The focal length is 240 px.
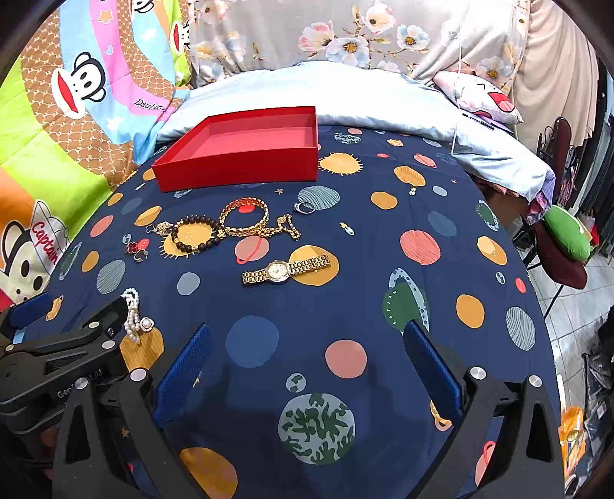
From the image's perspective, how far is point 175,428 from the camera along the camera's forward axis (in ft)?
0.391

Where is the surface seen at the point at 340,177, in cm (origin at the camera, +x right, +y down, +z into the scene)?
(4.5, -11.1, 31.5)

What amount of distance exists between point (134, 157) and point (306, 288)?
1.683 ft

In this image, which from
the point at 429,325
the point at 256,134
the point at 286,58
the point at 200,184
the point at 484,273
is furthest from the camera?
the point at 286,58

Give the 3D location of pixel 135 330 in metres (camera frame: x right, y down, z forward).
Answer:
(-0.151, 0.063, 0.161)

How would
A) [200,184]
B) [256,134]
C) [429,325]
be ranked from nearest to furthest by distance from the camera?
[429,325]
[200,184]
[256,134]

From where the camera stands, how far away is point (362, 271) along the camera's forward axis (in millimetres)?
211

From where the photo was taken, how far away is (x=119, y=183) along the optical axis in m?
0.369

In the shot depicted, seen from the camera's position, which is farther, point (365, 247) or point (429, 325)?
point (365, 247)

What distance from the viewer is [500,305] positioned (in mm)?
179

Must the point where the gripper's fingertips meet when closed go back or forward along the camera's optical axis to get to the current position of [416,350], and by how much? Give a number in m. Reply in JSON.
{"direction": "back", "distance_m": 0.032}

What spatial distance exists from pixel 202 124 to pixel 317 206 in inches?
13.69

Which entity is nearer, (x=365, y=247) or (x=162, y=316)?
(x=162, y=316)

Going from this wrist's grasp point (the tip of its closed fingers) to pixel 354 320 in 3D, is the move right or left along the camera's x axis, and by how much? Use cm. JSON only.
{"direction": "right", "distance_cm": 3.5}

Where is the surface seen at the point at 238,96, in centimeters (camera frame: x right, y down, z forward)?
(-21.6, -50.5, 59.3)

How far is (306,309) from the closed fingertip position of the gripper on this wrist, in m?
0.059

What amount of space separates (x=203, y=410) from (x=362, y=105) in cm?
65.0

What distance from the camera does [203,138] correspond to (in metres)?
0.423

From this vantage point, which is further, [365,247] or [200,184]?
[200,184]

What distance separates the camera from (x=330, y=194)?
0.288m

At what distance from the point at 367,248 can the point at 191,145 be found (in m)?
0.381

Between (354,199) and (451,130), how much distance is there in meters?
0.405

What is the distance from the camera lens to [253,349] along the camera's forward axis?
166 millimetres

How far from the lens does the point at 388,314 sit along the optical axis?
0.599 feet

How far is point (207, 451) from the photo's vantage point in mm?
112

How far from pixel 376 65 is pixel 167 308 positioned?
4.412 ft

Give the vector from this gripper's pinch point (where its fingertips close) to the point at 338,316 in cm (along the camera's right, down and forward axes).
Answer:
(2.3, 0.9, 5.4)
